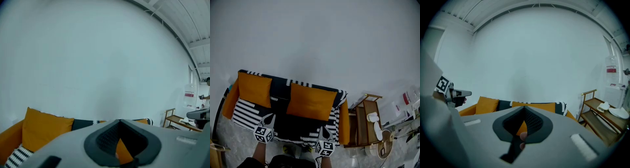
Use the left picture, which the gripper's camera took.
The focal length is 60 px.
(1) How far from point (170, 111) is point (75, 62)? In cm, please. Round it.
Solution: 158
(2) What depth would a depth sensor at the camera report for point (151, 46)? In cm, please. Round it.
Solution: 70
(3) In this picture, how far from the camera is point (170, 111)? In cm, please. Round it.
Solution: 69
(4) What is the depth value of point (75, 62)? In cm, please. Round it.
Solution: 57
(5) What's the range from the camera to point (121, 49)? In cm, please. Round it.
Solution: 63
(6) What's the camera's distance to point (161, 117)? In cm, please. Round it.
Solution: 71
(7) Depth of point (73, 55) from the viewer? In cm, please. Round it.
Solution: 57
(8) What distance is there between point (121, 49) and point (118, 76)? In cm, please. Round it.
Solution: 30
